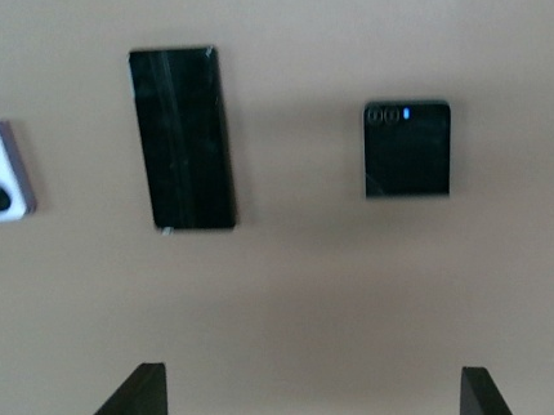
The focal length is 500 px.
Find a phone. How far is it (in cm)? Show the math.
Pixel: (178, 89)
Edges: (172, 50), (194, 229)
Span in pixels = √((194 − 172)² + (229 − 50)²) = 180 px
Physical span ≈ 15.3 cm
Depth = focal length × physical span / span in pixels = 500 × 15.3 / 180 = 42.5 cm
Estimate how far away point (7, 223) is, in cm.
45.6
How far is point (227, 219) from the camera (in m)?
0.437
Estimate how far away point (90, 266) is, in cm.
46.8
